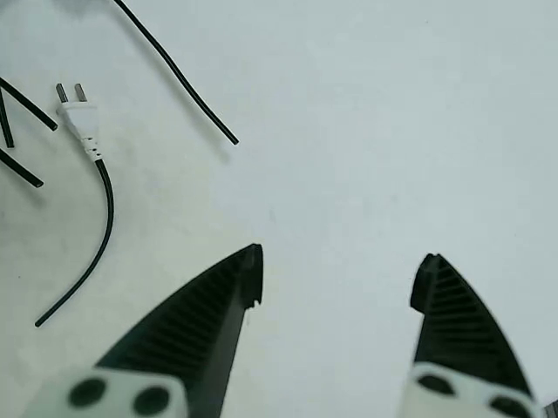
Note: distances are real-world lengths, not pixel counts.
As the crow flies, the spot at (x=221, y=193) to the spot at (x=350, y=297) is 0.127 m.
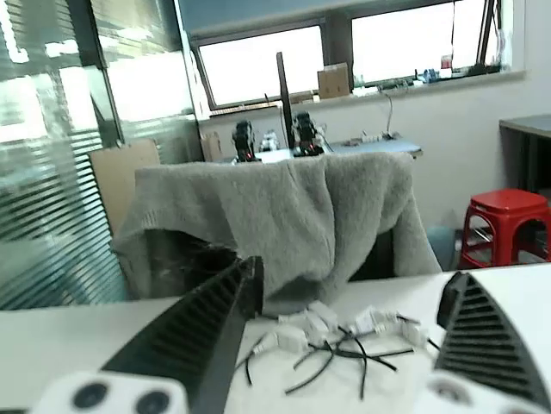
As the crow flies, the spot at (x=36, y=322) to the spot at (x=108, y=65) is 0.933 m.
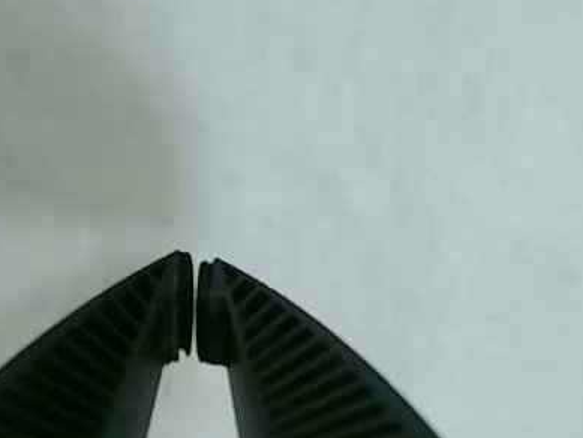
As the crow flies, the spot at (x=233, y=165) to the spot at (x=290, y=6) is 0.032 m.
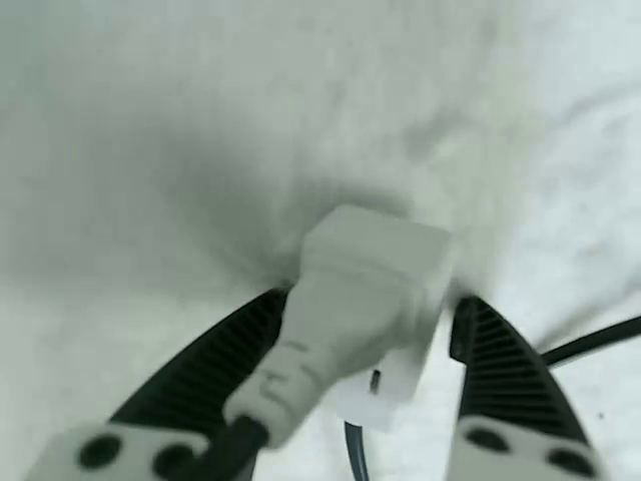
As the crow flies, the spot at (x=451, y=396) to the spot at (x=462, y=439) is 0.077 m.
